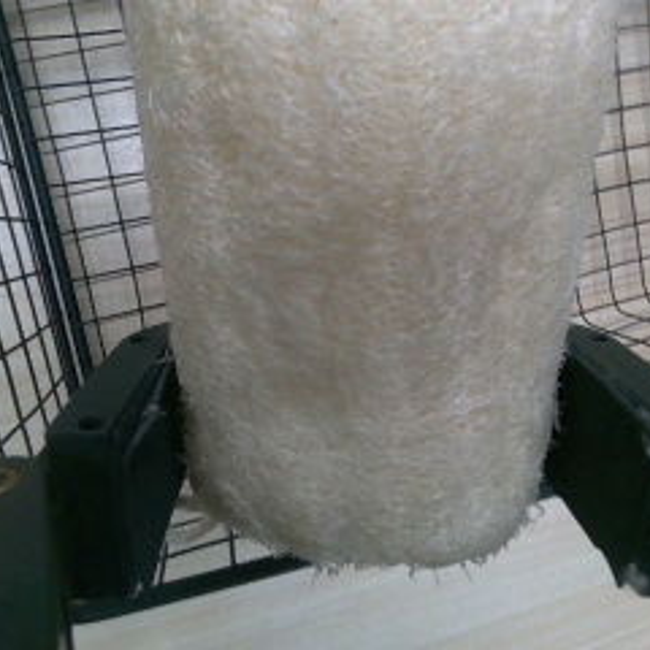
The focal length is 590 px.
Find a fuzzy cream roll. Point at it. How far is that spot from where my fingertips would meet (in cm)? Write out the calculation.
Where the fingertips would meet: pixel (356, 364), depth ≈ 11.4 cm
Fuzzy cream roll: pixel (366, 269), depth ≈ 5.6 cm
Ahead = object depth − fingertip depth = 5.6 − 11.4 = -5.8 cm
Right of the fingertips ≈ -0.4 cm
Down from the fingertips ≈ -1.3 cm
Total distance = √(ahead² + right² + down²) = √((-5.8)² + (-0.4)² + (-1.3)²) = 6.0 cm
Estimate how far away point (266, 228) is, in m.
0.06
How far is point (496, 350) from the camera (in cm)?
6.1
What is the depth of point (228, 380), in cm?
6.5
